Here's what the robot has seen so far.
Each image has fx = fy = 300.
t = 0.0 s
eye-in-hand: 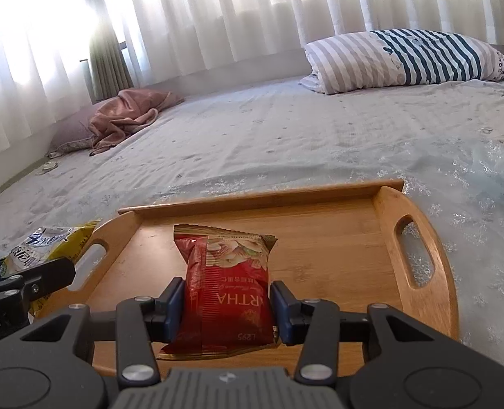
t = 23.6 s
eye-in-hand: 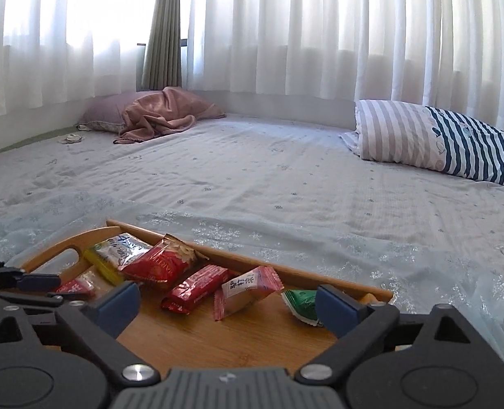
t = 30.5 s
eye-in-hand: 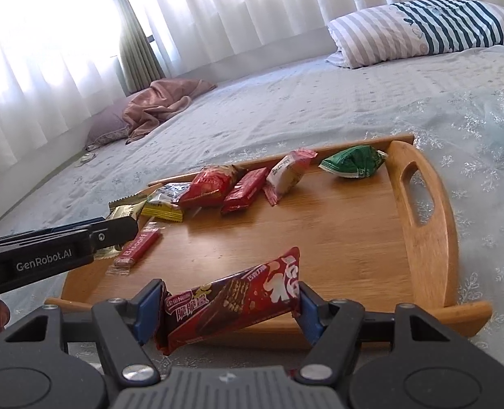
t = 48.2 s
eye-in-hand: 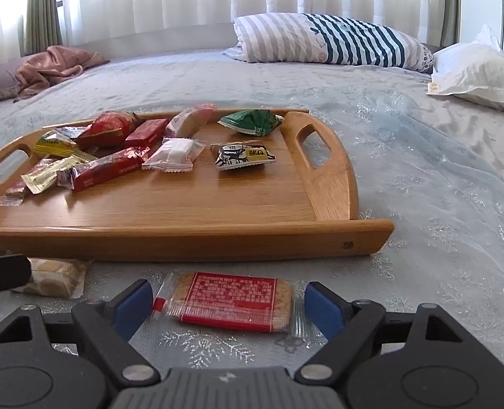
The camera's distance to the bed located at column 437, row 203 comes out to 24.1 centimeters.
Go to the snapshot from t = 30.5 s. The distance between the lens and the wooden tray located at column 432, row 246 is 17.2 centimeters.
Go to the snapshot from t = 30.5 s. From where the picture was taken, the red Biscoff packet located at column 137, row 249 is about 31.3 centimeters away.
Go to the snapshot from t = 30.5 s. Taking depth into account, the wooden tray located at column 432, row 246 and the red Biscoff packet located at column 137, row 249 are 28.0 centimeters apart.
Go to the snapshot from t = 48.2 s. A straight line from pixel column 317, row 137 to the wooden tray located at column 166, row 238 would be 21.6 centimeters long.
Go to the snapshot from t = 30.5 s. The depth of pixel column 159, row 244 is 32.2 centimeters.
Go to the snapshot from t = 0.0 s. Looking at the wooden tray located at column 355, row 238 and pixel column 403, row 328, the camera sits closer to pixel column 403, row 328.
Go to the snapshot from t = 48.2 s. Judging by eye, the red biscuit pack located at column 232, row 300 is 15.3 centimeters from the camera.
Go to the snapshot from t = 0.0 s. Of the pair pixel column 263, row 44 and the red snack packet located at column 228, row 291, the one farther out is pixel column 263, row 44.
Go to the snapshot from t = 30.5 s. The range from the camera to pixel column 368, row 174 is 30.0 centimeters.
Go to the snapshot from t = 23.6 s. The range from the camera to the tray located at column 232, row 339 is 25.0 centimeters.
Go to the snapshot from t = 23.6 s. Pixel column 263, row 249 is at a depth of 40.1 centimeters.
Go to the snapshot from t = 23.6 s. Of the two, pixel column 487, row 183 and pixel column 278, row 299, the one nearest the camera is pixel column 278, row 299.
